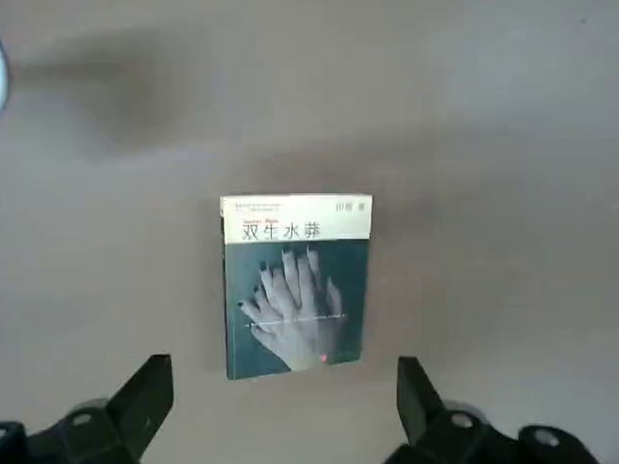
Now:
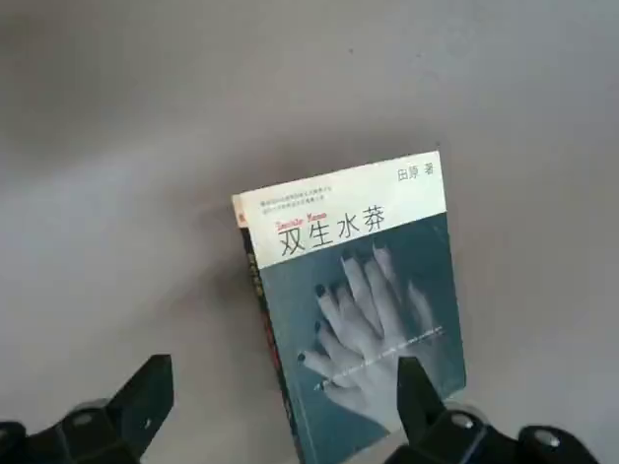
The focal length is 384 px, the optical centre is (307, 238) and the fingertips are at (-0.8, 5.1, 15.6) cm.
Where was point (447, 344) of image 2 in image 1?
[350, 327]
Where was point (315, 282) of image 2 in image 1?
[260, 261]
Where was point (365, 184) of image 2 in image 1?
[310, 208]
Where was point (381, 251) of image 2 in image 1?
[313, 253]
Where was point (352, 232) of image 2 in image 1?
[294, 235]
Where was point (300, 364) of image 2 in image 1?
[238, 308]
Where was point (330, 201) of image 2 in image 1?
[282, 213]
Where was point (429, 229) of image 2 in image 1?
[353, 247]
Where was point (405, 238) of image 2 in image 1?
[333, 249]
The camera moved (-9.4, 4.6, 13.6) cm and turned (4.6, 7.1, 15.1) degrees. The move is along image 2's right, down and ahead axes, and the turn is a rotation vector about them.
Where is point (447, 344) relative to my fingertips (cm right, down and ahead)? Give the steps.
Match in image 1: (350, 327)
Lens distortion: small
With the camera's turn undone = (350, 327) rotated by (-4.6, -7.1, -15.1) degrees = (329, 350)
Parallax in x = 329 - 447 = -118 px
Pixels from centre = 329 - 307 = 22 px
Depth = (focal length * move right - pixels from centre * move ahead) / parallax = (384 * (-9.4) - 22 * 13.6) / (-118) = (-3609.6 - 299.2) / (-118) = -3908.8 / (-118) = 33.1 cm
Right of the camera = (x - centre x) * depth / focal length = (447 - 307) * 33.1 / 384 = 12.1 cm
Down from the camera = (y - centre y) * depth / focal length = (344 - 238) * 33.1 / 384 = 9.1 cm
Offset = (right, down, depth) - fingertips = (12.1, 9.1, 33.1) - (-0.8, 5.1, 15.6) = (12.9, 4.0, 17.5) cm
If I closed now, would that point be between the fingertips? no
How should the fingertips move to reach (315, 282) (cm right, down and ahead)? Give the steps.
Match in image 1: (260, 261)
Lens distortion: small
With the camera's turn undone = (260, 261) rotated by (-4.6, -7.1, -15.1) degrees = (223, 311)
Parallax in x = 223 - 315 = -92 px
Pixels from centre = 223 - 307 = -84 px
Depth = (focal length * move right - pixels from centre * move ahead) / parallax = (384 * (-9.4) - (-84) * 13.6) / (-92) = (-3609.6 - (-1142.4)) / (-92) = -2467.2 / (-92) = 26.8 cm
Right of the camera = (x - centre x) * depth / focal length = (315 - 307) * 26.8 / 384 = 0.6 cm
Down from the camera = (y - centre y) * depth / focal length = (282 - 238) * 26.8 / 384 = 3.1 cm
Offset = (right, down, depth) - fingertips = (0.6, 3.1, 26.8) - (-0.8, 5.1, 15.6) = (1.4, -2.0, 11.2) cm
If I closed now, would that point be between the fingertips? no
